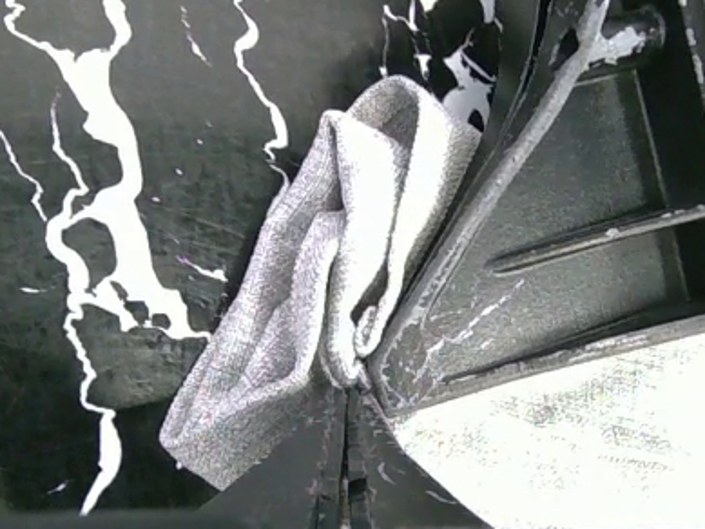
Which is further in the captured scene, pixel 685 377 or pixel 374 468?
pixel 685 377

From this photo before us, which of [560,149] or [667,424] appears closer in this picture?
[560,149]

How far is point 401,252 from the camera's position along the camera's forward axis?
0.490 ft

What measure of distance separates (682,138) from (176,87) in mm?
107

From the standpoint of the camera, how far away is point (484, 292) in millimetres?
142

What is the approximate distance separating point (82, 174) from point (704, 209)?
0.411 ft

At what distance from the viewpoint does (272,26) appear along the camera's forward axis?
0.564ft

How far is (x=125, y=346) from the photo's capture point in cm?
14.5

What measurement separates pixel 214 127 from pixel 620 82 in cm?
8.8

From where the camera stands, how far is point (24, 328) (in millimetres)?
137

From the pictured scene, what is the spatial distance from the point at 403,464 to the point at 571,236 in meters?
0.07

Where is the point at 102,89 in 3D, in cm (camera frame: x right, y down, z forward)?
(-5.2, -3.6, 15.1)

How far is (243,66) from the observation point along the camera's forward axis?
167 mm

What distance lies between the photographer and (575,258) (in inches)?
5.73

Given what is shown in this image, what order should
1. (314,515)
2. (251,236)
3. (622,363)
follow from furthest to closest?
(622,363) > (251,236) > (314,515)

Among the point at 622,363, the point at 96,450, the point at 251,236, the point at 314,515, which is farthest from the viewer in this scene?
the point at 622,363

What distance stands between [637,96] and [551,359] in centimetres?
5.8

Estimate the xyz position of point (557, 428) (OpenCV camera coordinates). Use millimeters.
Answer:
(53, 42, 179)

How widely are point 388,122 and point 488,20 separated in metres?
0.06

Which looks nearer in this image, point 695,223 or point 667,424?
point 695,223

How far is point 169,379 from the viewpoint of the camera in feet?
0.49

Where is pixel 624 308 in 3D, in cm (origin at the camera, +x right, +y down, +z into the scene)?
(5.7, 0.9, 14.8)

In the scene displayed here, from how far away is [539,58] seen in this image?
0.15 m
